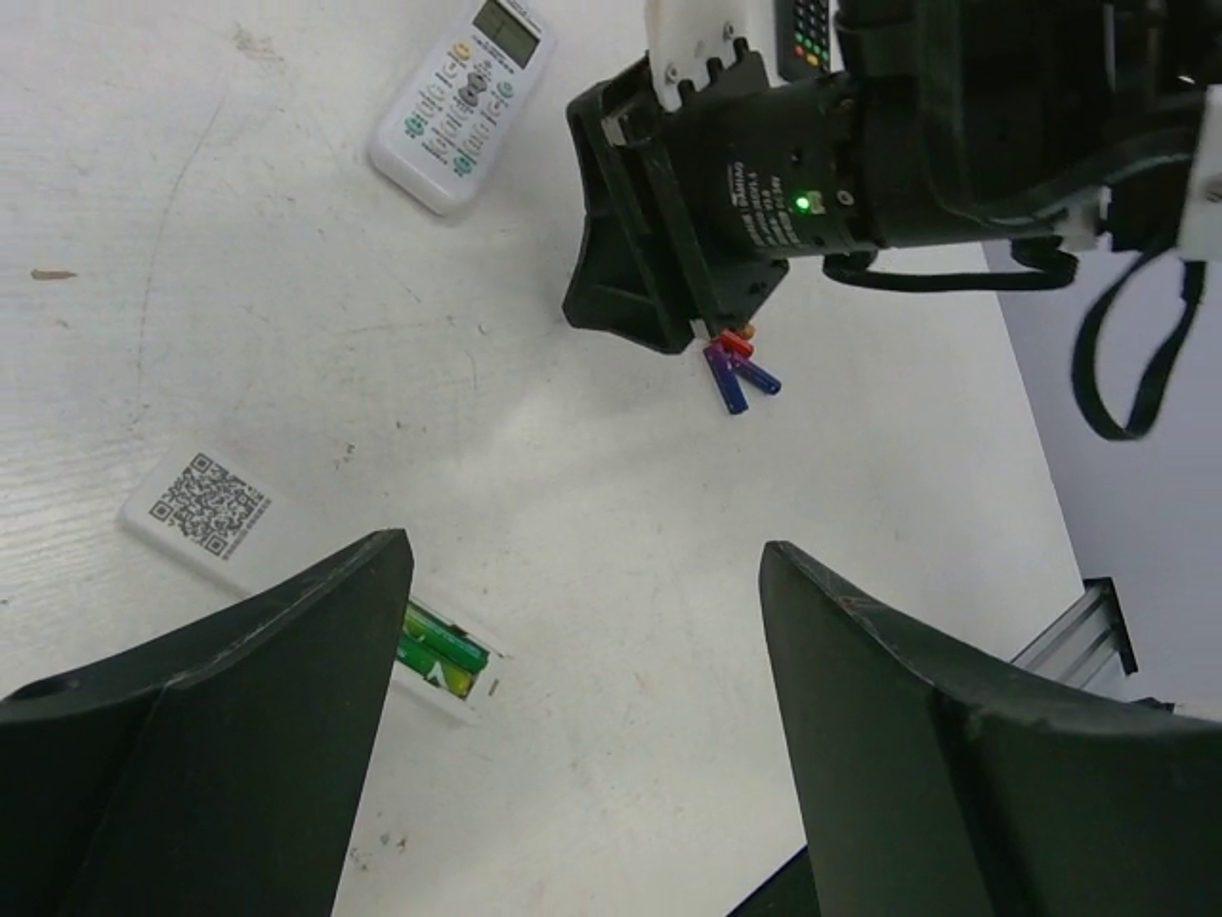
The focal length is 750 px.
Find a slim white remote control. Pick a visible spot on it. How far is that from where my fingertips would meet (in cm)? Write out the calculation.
Where the fingertips would meet: pixel (581, 553), depth ≈ 14.9 cm
Slim white remote control: pixel (434, 144), depth ≈ 32.4 cm
Ahead = object depth - fingertip depth = 32.4 - 14.9 = 17.5 cm
Right of the fingertips ≈ -7.0 cm
Down from the fingertips ≈ -15.7 cm
Straight-line distance = √(ahead² + right² + down²) = √(17.5² + (-7.0)² + (-15.7)²) = 24.5 cm
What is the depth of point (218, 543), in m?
0.25
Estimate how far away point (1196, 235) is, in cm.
16.8
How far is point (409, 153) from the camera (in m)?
0.32
